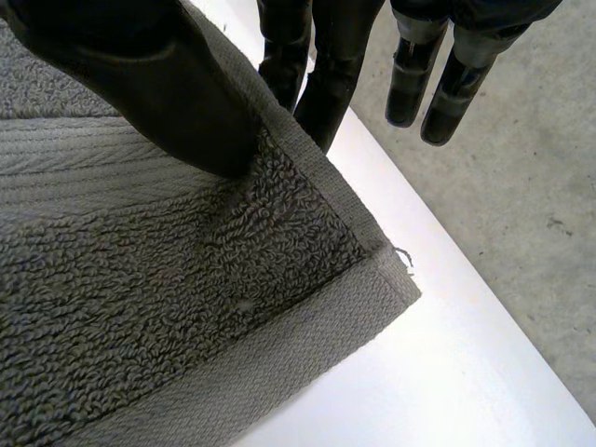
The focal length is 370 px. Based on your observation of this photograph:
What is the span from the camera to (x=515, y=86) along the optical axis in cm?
43.4

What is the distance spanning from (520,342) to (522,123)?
25.9 cm

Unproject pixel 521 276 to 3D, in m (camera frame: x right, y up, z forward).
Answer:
(0.281, -0.069, 0.452)

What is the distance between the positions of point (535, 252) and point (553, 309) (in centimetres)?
7.1

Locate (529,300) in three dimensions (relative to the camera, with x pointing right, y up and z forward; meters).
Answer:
(0.290, -0.099, 0.450)

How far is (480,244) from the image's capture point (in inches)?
18.70

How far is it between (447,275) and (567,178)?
179 mm

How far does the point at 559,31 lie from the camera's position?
406 mm

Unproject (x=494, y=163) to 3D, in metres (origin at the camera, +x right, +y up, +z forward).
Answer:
(0.249, 0.071, 0.456)

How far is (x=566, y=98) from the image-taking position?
408 millimetres

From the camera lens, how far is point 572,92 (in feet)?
1.330

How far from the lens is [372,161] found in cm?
47.4

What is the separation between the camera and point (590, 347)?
0.420 metres

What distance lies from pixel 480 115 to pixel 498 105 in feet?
0.074

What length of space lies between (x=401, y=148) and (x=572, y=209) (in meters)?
0.215

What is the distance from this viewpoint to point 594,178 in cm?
40.2

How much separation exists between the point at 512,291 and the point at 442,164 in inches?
7.28

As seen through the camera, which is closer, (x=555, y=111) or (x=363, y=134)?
(x=555, y=111)

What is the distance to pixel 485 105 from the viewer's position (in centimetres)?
45.4
